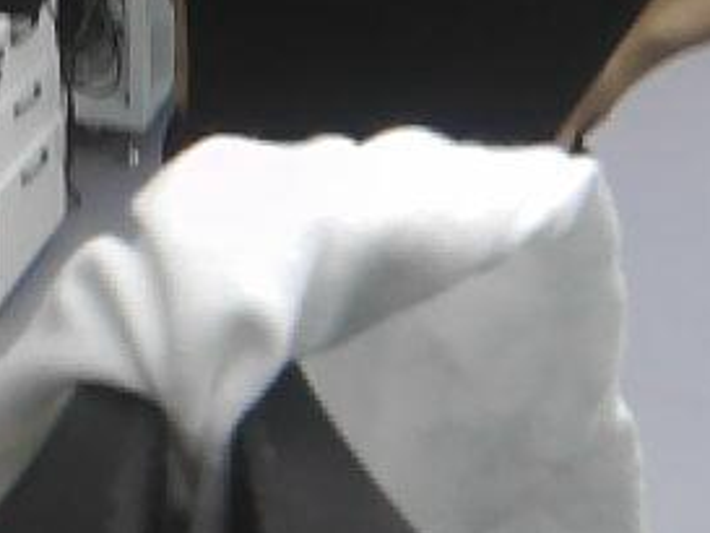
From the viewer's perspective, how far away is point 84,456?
0.095 metres

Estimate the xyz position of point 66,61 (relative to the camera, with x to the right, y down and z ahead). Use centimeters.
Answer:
(-69.5, -49.2, 303.2)

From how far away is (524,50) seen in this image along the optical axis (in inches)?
38.32

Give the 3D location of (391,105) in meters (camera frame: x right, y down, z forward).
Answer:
(0.029, -0.126, 1.015)

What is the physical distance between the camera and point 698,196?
3.351 metres

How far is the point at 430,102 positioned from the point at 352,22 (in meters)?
0.093

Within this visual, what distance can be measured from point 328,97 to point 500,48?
142 millimetres

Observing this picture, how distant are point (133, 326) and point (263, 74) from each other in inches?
37.14

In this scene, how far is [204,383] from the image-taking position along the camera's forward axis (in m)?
0.102

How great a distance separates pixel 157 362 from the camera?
0.336ft

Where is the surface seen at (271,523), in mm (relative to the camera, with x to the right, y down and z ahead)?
(-6, 17, 88)

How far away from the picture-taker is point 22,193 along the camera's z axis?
269.6 centimetres

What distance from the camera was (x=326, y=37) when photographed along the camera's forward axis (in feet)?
3.225

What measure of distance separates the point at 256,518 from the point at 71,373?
0.077 feet

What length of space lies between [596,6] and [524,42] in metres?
0.057

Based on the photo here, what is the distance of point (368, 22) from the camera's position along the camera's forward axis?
963 mm

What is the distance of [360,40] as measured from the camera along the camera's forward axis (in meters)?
0.976
